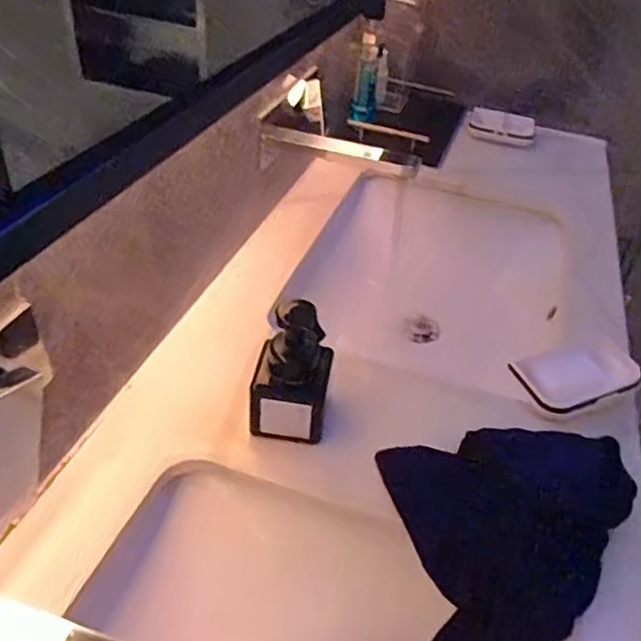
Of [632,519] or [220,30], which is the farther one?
[220,30]

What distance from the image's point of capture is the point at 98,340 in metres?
0.548

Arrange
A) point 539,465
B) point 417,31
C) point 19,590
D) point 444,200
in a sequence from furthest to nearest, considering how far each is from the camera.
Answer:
point 417,31 > point 444,200 > point 539,465 > point 19,590

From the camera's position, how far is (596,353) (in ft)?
2.143

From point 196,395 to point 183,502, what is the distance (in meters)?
0.103

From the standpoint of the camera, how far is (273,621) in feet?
1.819

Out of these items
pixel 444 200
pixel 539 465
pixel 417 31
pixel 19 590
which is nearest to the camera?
pixel 19 590

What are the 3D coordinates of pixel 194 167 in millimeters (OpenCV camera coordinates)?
(-133, -162, 645)

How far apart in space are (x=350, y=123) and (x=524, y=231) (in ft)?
1.293

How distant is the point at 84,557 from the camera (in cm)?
51.2

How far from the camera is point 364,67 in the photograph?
3.619 ft

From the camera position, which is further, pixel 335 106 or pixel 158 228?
pixel 335 106

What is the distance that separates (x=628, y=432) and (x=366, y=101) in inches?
32.51

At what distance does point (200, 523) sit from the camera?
0.568 m

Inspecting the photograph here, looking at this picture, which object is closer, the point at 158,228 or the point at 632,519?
the point at 632,519

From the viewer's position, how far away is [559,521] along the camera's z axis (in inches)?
20.36

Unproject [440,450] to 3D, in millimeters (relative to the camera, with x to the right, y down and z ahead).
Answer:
(115, 123, 588)

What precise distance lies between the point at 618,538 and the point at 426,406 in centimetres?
20.5

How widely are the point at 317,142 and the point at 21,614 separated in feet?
2.069

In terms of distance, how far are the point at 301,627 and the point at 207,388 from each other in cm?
23.4

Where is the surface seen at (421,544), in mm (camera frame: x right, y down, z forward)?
(89, 193, 541)

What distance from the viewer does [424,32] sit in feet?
4.203

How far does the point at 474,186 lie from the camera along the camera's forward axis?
1.065m
